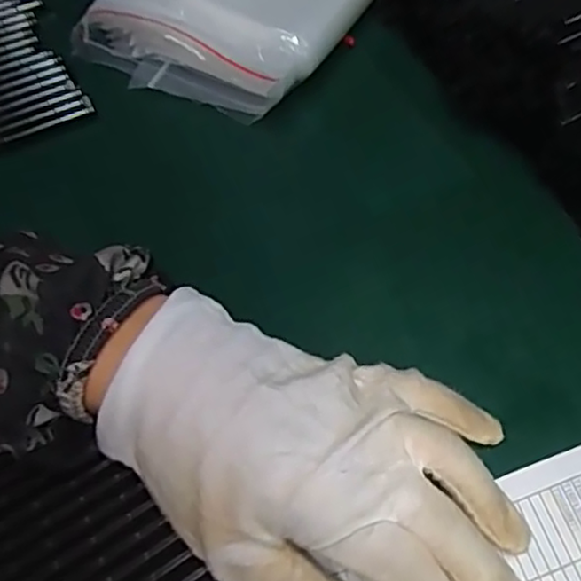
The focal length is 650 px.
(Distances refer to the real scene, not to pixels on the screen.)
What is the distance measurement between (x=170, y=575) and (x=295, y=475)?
6.9cm

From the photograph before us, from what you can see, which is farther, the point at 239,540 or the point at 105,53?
the point at 105,53

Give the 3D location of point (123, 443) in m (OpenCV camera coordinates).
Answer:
(-0.053, 0.050, 0.228)

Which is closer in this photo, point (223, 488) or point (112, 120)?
point (223, 488)

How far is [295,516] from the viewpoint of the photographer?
8.27 inches

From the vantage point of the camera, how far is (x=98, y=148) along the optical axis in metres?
0.369

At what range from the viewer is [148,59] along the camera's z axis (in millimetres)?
377

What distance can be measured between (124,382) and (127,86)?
21.4 centimetres

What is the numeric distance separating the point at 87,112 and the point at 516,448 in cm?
28.2

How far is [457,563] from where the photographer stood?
219 mm

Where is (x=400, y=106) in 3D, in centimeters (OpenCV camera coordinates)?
(6.4, -10.5, 36.3)

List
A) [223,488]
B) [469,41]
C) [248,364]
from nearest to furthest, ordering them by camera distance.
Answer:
[223,488]
[248,364]
[469,41]

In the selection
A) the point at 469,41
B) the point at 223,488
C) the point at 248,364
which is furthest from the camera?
the point at 469,41

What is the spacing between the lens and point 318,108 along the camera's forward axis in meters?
0.382

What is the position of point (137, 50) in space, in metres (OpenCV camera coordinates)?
(-0.085, -0.139, 0.381)

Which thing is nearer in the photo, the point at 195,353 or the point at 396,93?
the point at 195,353

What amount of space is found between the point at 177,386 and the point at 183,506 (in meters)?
0.038

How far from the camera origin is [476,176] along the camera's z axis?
1.110ft

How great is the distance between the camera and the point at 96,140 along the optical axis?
369 millimetres

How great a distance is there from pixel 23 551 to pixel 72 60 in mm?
269

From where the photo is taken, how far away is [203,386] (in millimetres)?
222

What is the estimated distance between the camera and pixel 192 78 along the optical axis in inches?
14.46

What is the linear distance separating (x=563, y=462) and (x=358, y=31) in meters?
0.271
